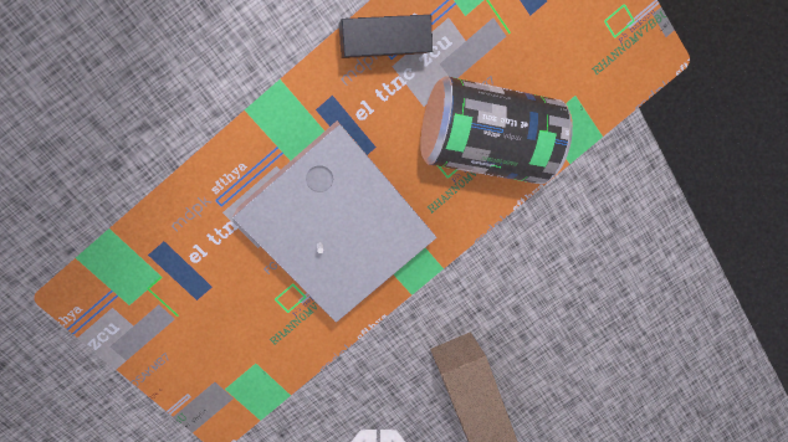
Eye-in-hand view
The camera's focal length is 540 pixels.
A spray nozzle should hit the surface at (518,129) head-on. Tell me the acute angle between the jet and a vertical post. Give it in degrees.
11

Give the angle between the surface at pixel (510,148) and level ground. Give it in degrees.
14

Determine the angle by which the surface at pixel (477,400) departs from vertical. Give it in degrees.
90

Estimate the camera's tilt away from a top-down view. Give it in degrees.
17

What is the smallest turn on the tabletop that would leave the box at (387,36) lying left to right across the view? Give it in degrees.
3

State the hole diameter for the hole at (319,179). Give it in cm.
2.3

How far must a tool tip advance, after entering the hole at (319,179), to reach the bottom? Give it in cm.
0.6

